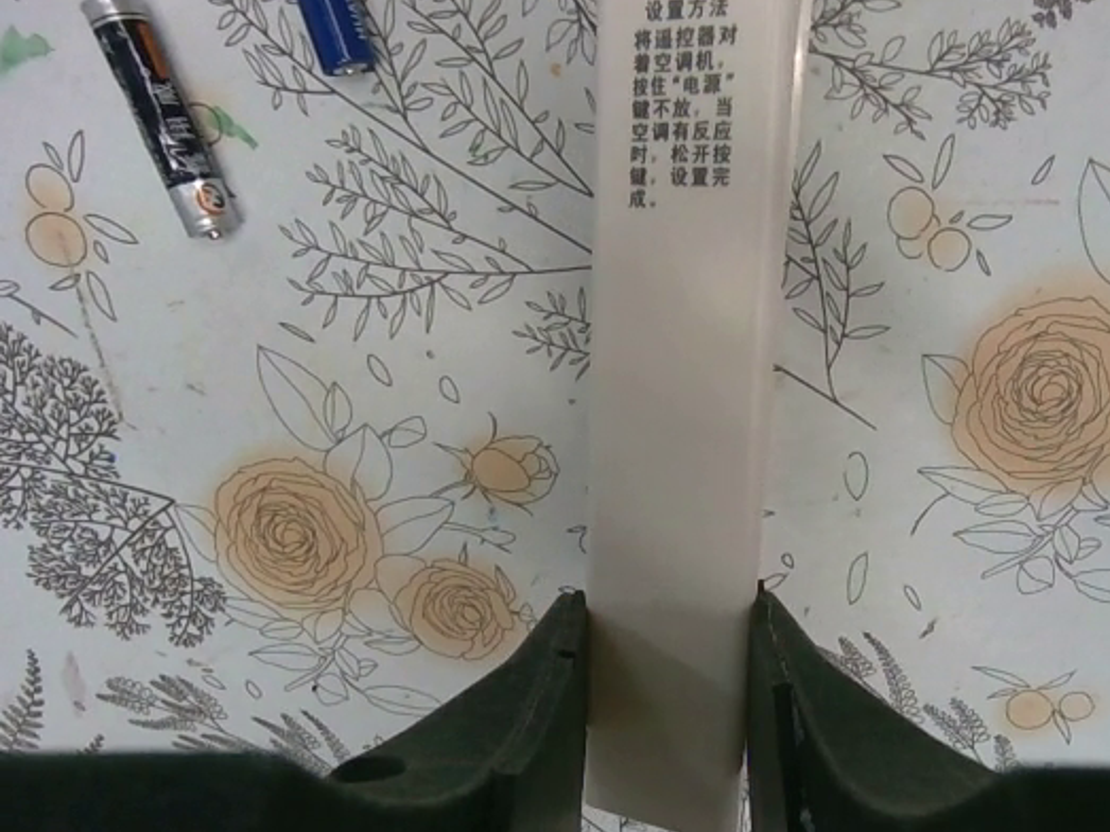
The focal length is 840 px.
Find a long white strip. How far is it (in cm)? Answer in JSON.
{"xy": [701, 68], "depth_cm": 11.0}
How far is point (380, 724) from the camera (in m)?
0.213
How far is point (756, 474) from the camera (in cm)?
12.3
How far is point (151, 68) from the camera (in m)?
0.152
